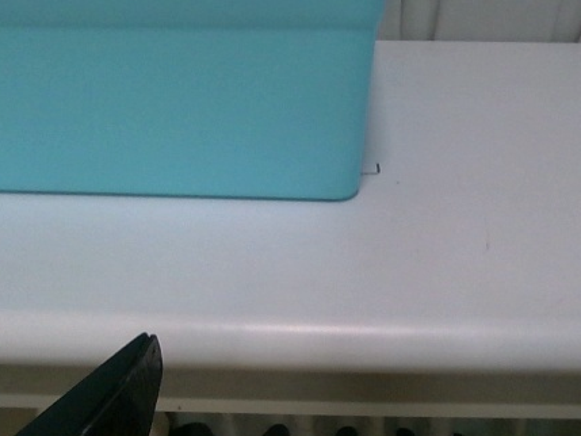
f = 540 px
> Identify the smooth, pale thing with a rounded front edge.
It is a white tabletop or similar flat work surface.
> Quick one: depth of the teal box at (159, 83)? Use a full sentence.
Looking through the camera, the teal box at (159, 83) is about 274 mm away.
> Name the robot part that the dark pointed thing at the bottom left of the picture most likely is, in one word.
Gripper
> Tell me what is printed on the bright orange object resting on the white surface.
It's teal, not orange, with no visible print.
